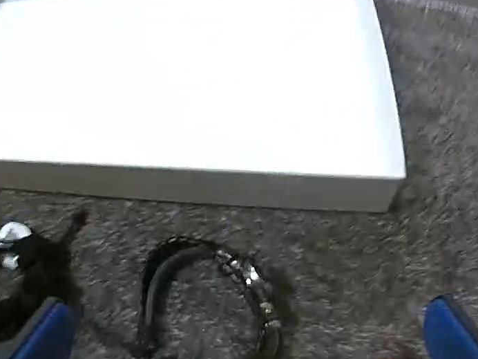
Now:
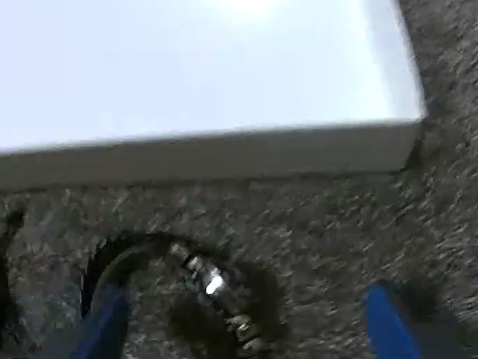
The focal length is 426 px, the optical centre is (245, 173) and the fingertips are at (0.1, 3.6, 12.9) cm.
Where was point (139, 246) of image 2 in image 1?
[192, 248]
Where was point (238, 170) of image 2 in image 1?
[266, 201]
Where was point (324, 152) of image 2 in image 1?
[333, 194]
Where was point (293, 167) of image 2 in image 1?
[307, 203]
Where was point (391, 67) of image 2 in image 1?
[383, 136]
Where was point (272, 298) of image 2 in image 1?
[286, 294]
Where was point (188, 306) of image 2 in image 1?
[225, 295]
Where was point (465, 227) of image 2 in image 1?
[428, 256]
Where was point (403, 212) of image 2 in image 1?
[383, 241]
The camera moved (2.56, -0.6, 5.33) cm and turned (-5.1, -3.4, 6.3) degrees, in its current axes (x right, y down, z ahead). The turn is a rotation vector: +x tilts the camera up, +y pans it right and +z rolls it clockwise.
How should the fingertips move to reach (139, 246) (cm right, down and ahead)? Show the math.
Match in image 1: (192, 248)
Lens distortion: small
With the camera's turn undone = (192, 248) rotated by (5.1, 3.4, -6.3) degrees = (224, 213)
Shift in x = 224 − 139 = 85 px
Pixels from centre = 224 − 245 = -21 px
Depth = (focal length × move right − pixels from centre × move ahead) / shift = (426 × 2.56 − (-21) × 5.33) / 85 = (1090.56 − (-111.93)) / 85 = 1202.49 / 85 = 14.1 cm
Right of the camera = (x − centre x) × depth / focal length = (139 − 245) × 14.1 / 426 = -3.5 cm
Down from the camera = (y − centre y) × depth / focal length = (246 − 173) × 14.1 / 426 = 2.4 cm
From the fingertips = (right, down, depth) − fingertips = (-3.5, 2.4, 14.1) − (0.1, 3.6, 12.9) = (-3.6, -1.2, 1.2) cm
Between the fingers? maybe
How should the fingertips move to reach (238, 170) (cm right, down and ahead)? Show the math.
Match in image 1: (266, 201)
Lens distortion: small
With the camera's turn undone = (266, 201) rotated by (5.1, 3.4, -6.3) degrees = (292, 159)
Shift in x = 292 − 238 = 54 px
Pixels from centre = 292 − 245 = 47 px
Depth = (focal length × move right − pixels from centre × move ahead) / shift = (426 × 2.56 − 47 × 5.33) / 54 = (1090.56 − 250.51) / 54 = 840.05 / 54 = 15.6 cm
Right of the camera = (x − centre x) × depth / focal length = (238 − 245) × 15.6 / 426 = -0.3 cm
Down from the camera = (y − centre y) × depth / focal length = (170 − 173) × 15.6 / 426 = -0.1 cm
From the fingertips = (right, down, depth) − fingertips = (-0.3, -0.1, 15.6) − (0.1, 3.6, 12.9) = (-0.4, -3.7, 2.7) cm
Between the fingers? no
